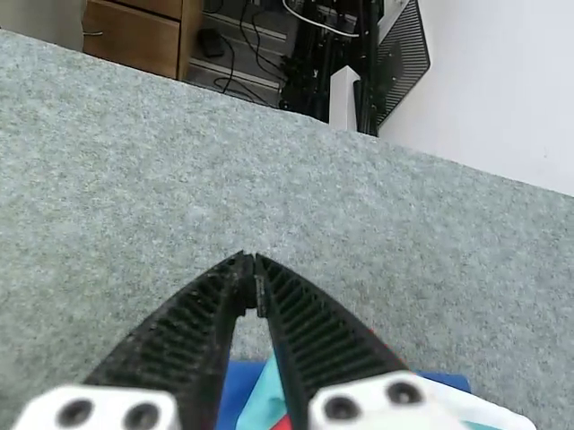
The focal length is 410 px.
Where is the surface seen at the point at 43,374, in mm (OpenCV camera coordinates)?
(-129, 90, 220)

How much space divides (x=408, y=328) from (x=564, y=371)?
0.123m

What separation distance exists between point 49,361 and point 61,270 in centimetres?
5.2

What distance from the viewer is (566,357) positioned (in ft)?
0.973

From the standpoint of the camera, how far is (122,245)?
259 mm

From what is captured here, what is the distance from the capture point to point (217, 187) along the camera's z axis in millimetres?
290

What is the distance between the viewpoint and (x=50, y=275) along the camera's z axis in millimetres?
242

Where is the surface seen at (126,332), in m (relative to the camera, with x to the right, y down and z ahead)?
(-0.091, 0.073, 0.238)

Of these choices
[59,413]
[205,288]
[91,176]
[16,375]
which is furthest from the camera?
[91,176]

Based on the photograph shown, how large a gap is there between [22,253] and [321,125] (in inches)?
8.96

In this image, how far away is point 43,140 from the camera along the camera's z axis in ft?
0.905

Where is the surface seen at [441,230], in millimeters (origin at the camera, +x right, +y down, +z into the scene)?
(125, 17, 319)

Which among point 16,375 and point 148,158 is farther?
point 148,158

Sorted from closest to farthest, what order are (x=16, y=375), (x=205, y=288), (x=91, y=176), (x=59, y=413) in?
(x=59, y=413) → (x=205, y=288) → (x=16, y=375) → (x=91, y=176)

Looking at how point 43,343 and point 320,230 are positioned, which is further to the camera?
point 320,230

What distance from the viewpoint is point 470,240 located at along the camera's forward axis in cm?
32.1

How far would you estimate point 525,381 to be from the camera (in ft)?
0.918

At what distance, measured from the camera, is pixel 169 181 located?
0.284 metres

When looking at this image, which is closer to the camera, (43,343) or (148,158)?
(43,343)

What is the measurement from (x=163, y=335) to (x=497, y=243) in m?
0.305

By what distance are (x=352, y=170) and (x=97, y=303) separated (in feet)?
0.666

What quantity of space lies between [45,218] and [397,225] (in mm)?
242

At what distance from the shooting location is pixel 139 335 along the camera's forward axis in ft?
0.308
